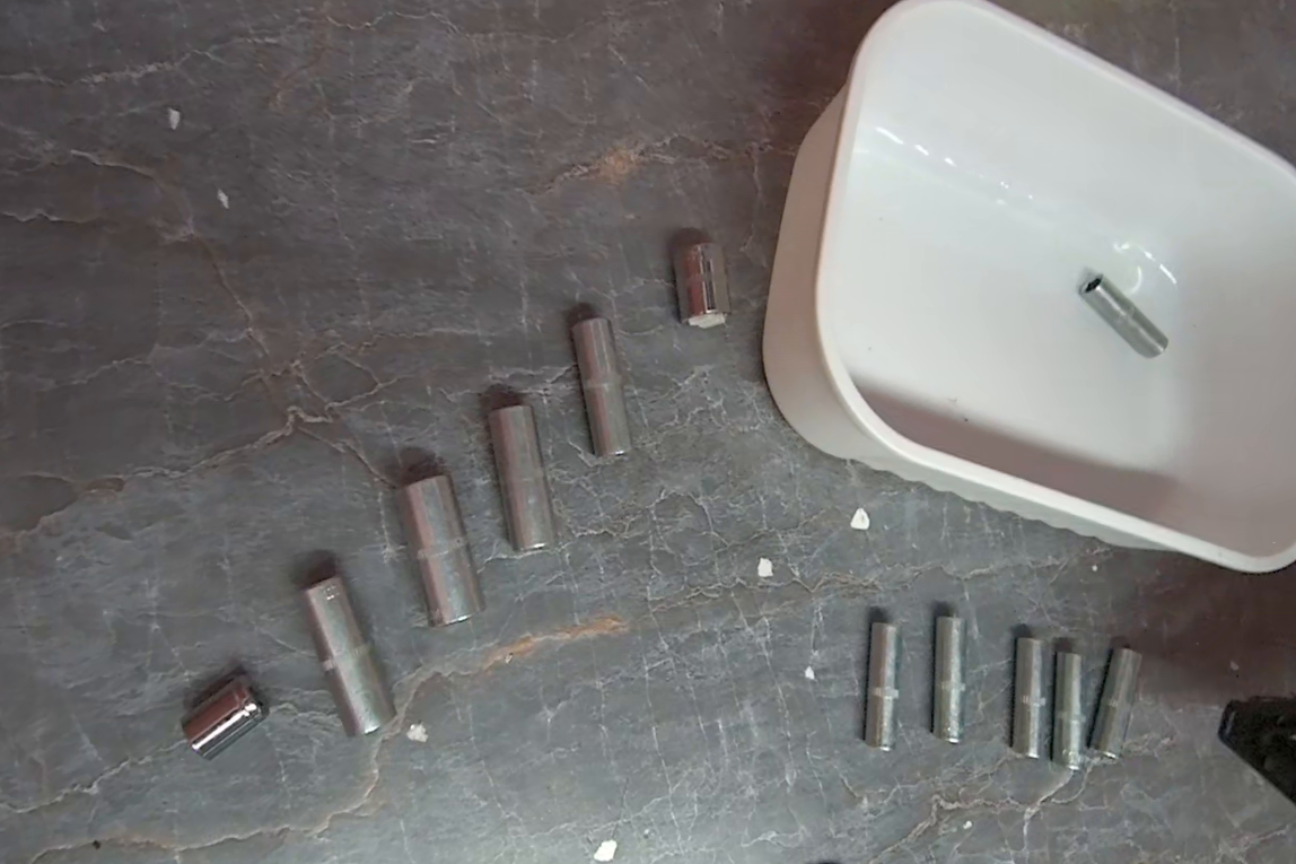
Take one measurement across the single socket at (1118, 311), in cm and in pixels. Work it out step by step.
Real size: about 5.2 cm
Edges: (1085, 278), (1161, 352)
Size in pixels = sqrt((1161 - 1085)^2 + (352 - 278)^2) = 106 px
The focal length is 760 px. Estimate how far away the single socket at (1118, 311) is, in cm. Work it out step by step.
Distance from the camera = focal length * real size / size in pixels = 760 * 5.2 / 106 = 37.3 cm
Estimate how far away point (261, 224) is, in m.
0.262
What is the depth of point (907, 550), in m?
0.324
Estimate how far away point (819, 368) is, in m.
0.256
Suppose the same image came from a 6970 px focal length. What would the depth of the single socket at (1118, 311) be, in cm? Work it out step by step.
Distance from the camera = focal length * real size / size in pixels = 6970 * 5.2 / 106 = 341.9 cm
